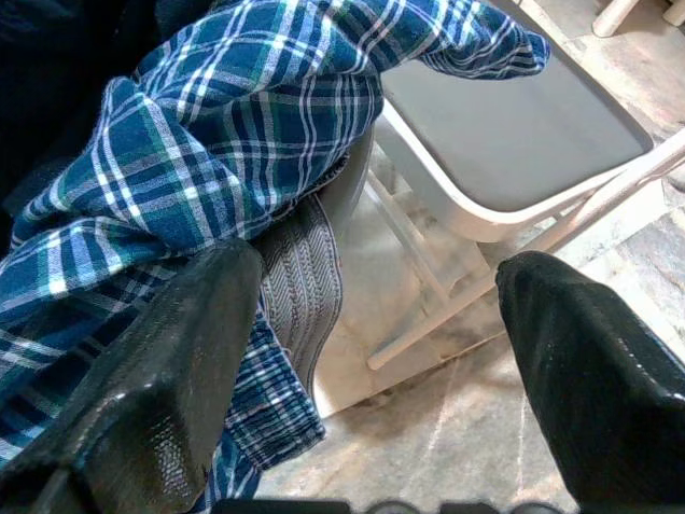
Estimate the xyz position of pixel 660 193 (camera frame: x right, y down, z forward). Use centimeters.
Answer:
(78.8, -15.7, 105.7)

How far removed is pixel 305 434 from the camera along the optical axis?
0.14 metres

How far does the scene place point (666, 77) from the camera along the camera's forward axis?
4.210 feet

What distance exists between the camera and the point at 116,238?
3.73 inches

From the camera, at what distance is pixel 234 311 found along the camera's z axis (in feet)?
0.30

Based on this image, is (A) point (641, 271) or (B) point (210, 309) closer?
(B) point (210, 309)

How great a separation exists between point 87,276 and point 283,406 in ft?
0.24

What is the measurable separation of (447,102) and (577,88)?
214 mm

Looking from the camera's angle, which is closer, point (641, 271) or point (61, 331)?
point (61, 331)

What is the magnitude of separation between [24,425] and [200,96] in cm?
8.3

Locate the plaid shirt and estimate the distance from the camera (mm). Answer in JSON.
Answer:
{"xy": [213, 161], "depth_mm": 103}

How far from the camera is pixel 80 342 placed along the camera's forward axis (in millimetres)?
95

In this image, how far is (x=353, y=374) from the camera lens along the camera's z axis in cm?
73.5

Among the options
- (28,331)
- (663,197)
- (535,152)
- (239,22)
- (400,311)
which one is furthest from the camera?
(663,197)

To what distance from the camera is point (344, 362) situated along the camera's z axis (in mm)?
742

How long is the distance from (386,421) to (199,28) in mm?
683

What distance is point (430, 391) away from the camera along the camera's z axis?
743mm

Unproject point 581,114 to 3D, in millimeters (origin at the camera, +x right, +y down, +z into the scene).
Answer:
(293, -175, 524)
